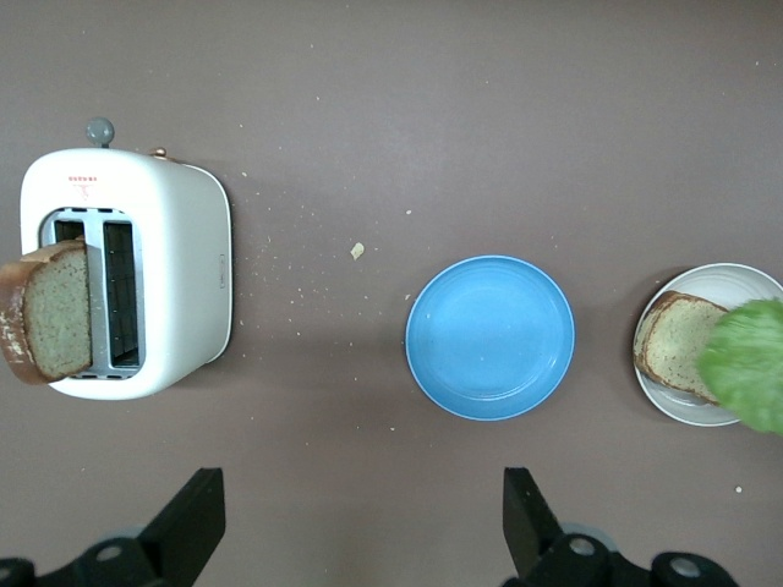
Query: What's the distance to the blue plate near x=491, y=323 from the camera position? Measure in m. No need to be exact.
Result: 0.57
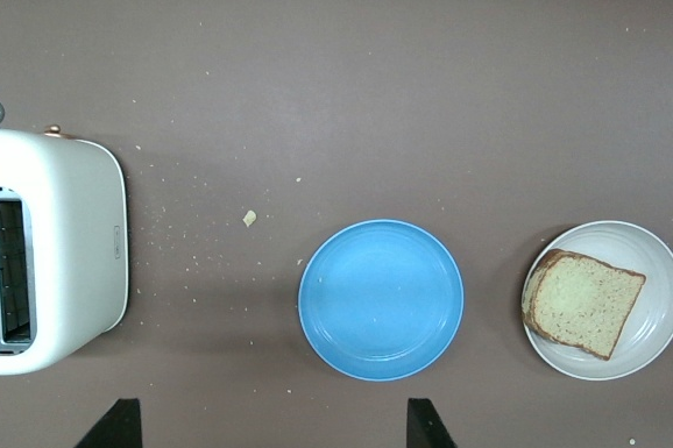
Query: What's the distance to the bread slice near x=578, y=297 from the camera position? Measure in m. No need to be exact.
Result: 0.53
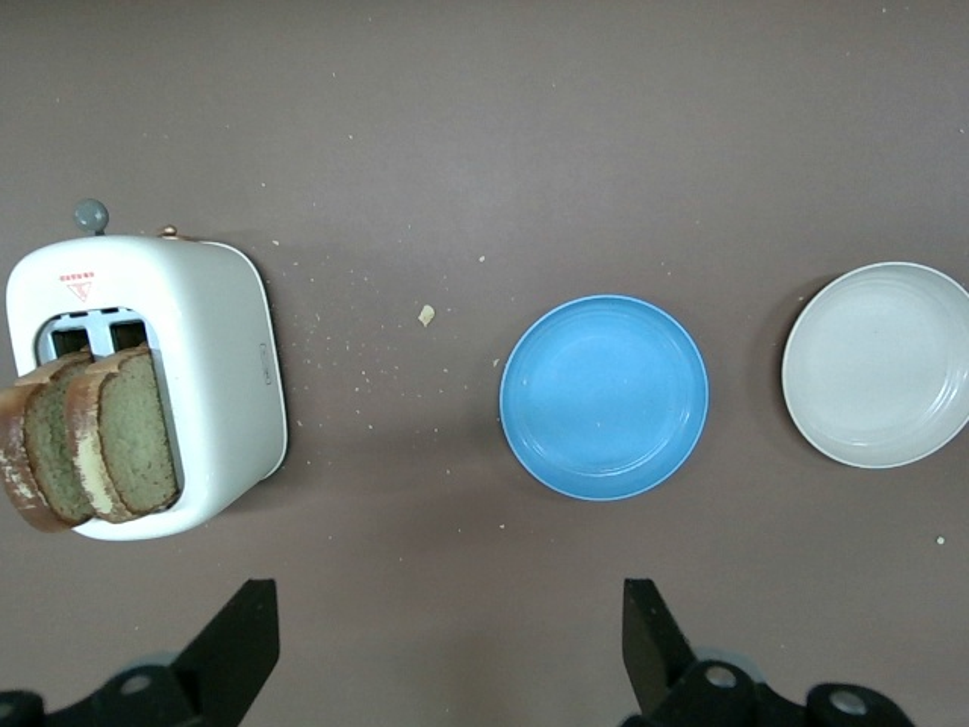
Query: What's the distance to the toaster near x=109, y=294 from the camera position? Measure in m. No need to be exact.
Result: 0.40
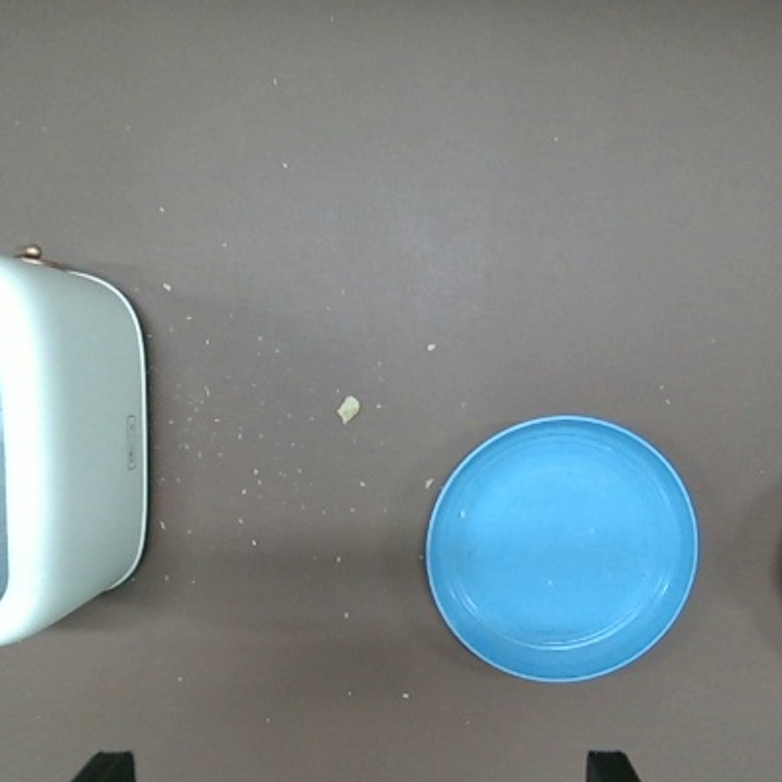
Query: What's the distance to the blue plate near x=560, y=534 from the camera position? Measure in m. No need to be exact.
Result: 0.57
